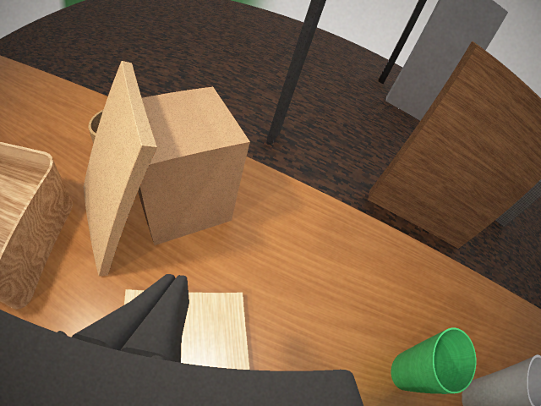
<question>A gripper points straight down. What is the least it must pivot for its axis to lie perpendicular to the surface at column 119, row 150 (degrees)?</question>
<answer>65°.</answer>
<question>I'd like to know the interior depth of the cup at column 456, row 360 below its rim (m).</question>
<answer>0.077 metres.</answer>
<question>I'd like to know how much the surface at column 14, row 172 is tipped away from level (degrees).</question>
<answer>90°.</answer>
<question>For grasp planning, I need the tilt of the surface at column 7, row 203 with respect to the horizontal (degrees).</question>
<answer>0°.</answer>
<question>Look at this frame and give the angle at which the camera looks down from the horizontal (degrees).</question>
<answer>51°.</answer>
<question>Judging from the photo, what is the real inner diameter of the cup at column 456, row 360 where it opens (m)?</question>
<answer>0.064 metres.</answer>
